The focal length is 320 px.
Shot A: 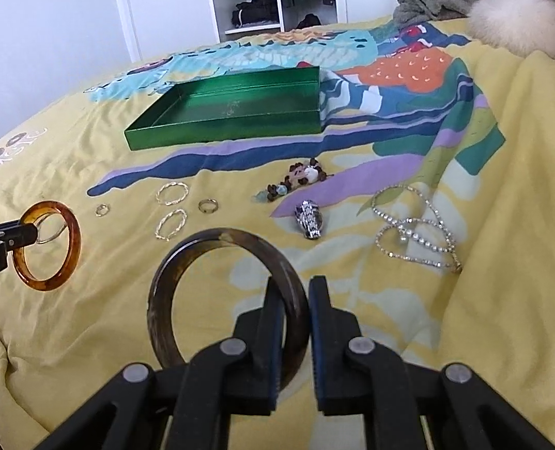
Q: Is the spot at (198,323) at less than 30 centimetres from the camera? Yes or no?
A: Yes
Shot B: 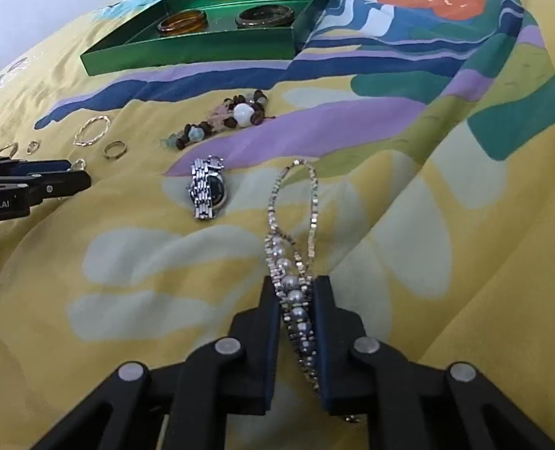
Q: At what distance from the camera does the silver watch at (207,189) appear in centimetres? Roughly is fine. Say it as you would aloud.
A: Seventeen centimetres
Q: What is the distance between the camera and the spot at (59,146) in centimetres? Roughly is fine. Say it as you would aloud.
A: Twenty-five centimetres
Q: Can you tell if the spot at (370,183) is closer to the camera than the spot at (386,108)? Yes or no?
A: Yes
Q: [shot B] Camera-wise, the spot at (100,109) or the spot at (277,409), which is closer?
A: The spot at (277,409)
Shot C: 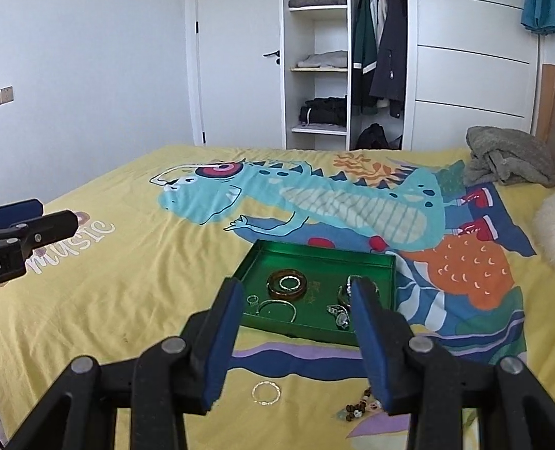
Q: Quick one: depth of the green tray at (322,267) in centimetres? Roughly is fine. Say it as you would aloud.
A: Sixty-five centimetres
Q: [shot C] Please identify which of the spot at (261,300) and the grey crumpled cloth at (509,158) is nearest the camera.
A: The spot at (261,300)
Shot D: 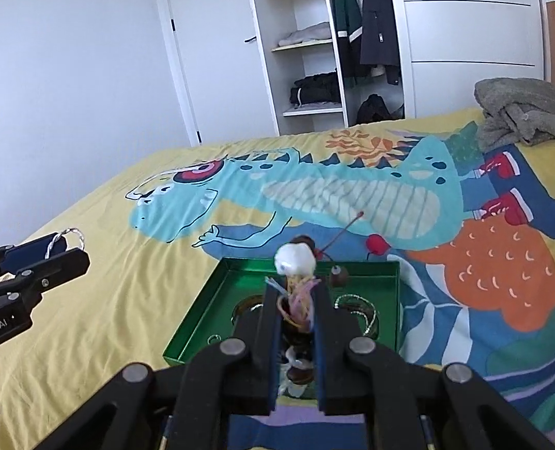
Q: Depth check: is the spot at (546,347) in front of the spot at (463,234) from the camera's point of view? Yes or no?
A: Yes
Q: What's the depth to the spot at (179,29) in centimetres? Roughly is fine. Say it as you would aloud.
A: Two hundred fourteen centimetres
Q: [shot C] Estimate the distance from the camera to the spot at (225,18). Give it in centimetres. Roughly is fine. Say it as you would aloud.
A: Two hundred sixteen centimetres
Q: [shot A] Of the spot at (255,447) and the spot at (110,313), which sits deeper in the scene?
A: The spot at (110,313)
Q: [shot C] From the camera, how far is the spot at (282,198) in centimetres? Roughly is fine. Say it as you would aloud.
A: Ninety-three centimetres
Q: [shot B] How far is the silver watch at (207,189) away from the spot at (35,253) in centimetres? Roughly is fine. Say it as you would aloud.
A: Fourteen centimetres
